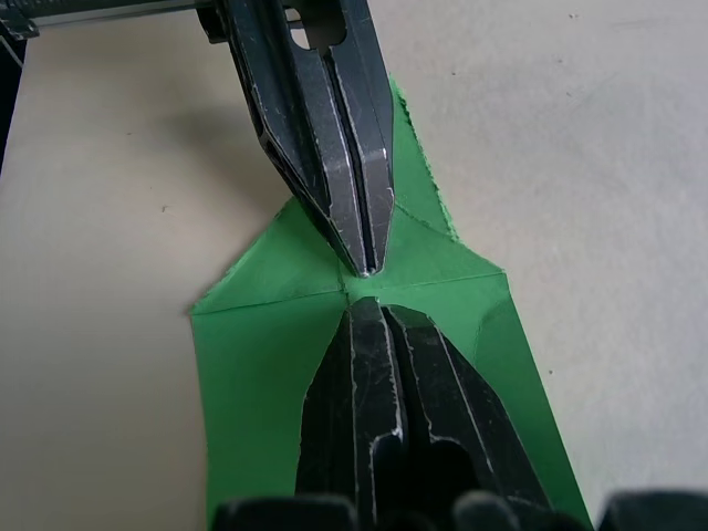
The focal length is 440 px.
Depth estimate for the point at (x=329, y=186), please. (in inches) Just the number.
3.8
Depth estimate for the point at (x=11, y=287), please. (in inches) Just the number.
4.1
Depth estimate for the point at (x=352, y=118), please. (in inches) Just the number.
3.8
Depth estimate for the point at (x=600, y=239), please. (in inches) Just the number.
4.6
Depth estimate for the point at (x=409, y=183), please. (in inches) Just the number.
4.8
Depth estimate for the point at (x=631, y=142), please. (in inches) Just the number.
5.1
